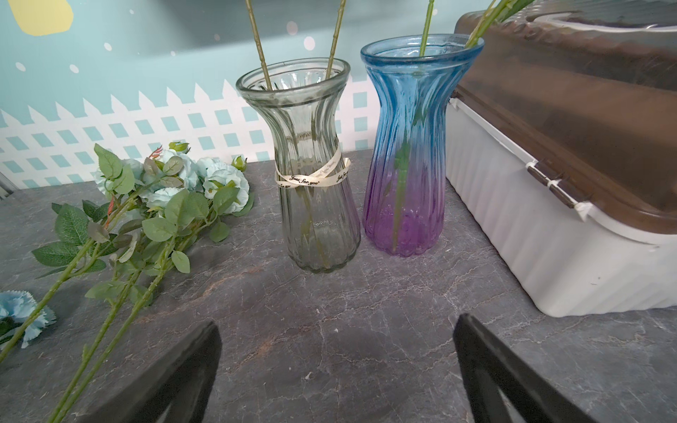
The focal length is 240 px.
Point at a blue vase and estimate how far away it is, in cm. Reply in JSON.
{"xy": [414, 83], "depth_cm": 19.2}
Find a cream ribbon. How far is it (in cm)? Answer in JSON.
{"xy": [316, 179], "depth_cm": 23.2}
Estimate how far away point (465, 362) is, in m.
0.090
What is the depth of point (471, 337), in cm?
8.6
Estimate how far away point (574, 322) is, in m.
0.243
